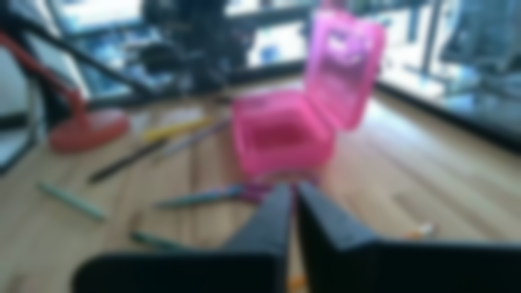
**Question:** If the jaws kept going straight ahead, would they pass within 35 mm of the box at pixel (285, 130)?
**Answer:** no

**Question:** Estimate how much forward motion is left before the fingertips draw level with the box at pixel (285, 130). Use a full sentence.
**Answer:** The forward distance from the fingertips along the gripper's pointing direction to the box at pixel (285, 130) is 346 mm.

